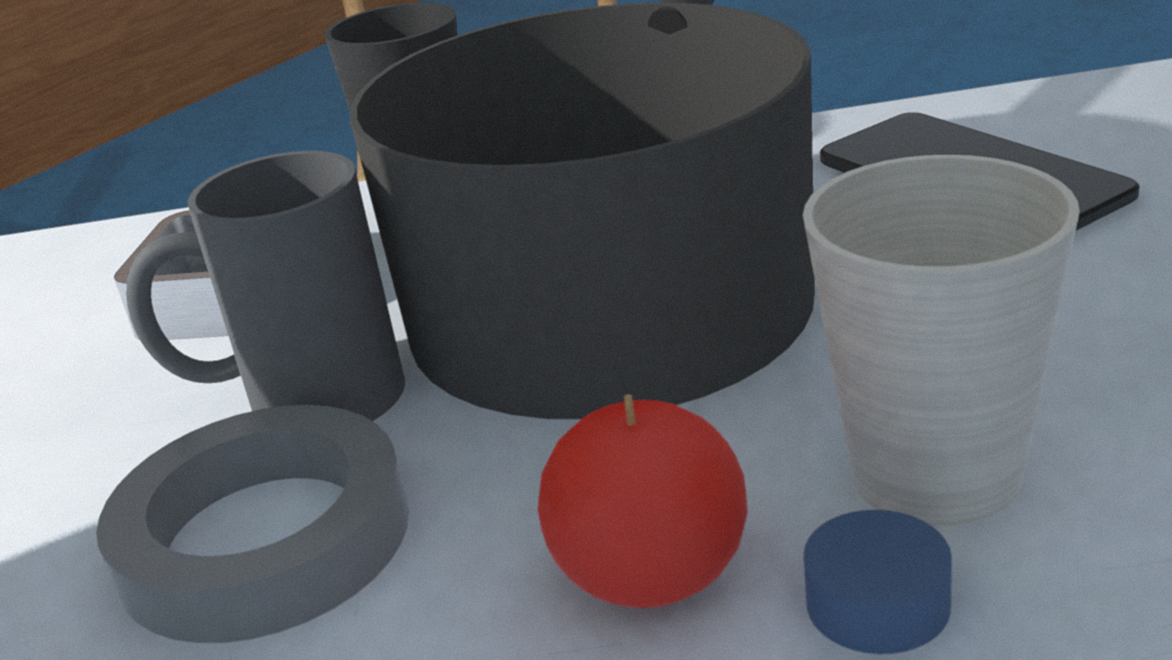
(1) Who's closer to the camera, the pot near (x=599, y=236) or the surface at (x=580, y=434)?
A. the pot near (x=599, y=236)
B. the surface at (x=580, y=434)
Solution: B
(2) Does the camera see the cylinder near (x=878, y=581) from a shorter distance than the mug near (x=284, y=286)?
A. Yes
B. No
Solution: A
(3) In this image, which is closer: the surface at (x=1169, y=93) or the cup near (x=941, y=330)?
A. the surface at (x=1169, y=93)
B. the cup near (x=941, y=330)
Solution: B
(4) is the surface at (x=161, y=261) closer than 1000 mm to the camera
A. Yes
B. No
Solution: A
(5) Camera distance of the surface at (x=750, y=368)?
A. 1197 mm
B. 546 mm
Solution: B
